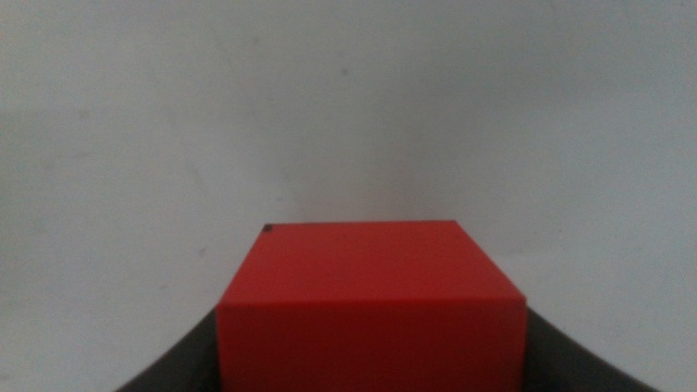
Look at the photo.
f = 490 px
What is the Euclidean distance between the spot at pixel (x=675, y=179) and the red cube at (x=370, y=305)? [millimeters]
Answer: 135
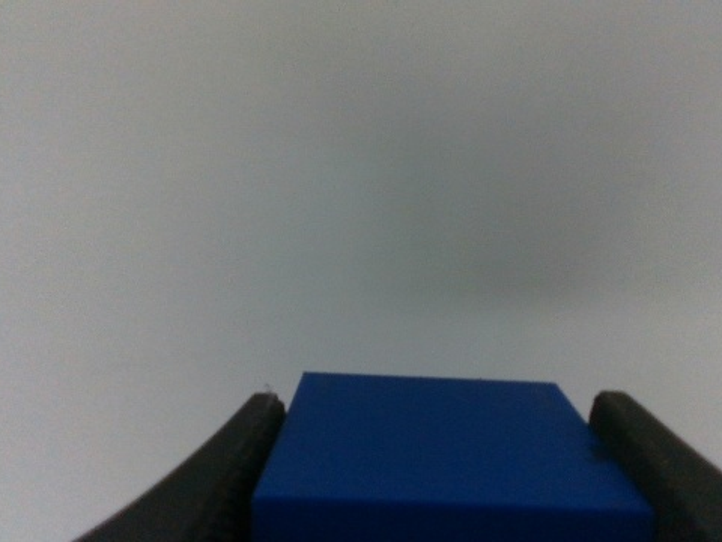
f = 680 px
What is the Euclidean distance between the spot at pixel (x=259, y=143) and the blue cube at (x=441, y=458)? [millimeters]
Answer: 101
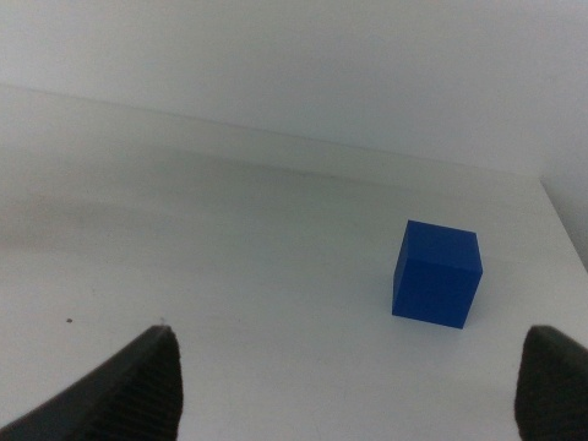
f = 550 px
What is the Euclidean distance between the spot at pixel (x=379, y=237) and the blue cube at (x=436, y=275)? [millimeters]
Answer: 119
